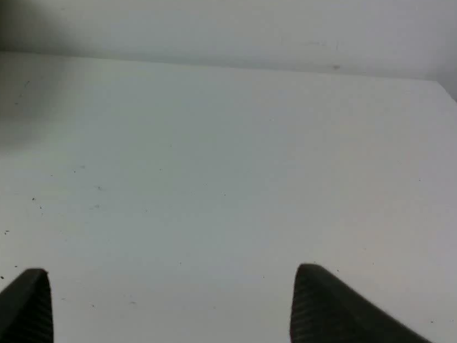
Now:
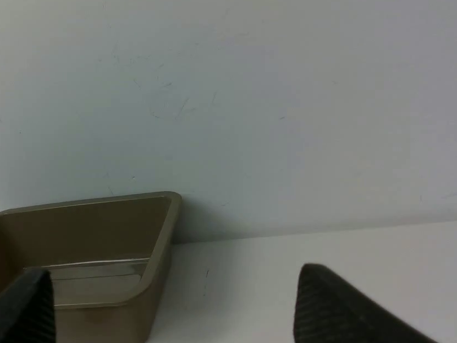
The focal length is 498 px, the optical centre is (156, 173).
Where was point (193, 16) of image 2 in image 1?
out of view
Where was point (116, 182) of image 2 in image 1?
out of view
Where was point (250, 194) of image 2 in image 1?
[97, 0]
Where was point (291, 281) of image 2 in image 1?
[125, 103]
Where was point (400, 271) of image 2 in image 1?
[243, 108]
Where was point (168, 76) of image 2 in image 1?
out of view
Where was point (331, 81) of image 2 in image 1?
out of view
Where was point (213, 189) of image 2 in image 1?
out of view
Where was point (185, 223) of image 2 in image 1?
[10, 25]
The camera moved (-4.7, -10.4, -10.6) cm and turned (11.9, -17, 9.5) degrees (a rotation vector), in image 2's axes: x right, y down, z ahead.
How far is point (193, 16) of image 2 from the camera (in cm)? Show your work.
Same point in image 1: out of view, so can't triangulate
Depth by eye: about 59.9 cm
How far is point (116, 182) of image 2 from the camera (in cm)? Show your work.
Same point in image 1: out of view, so can't triangulate
Depth by eye: about 72.6 cm
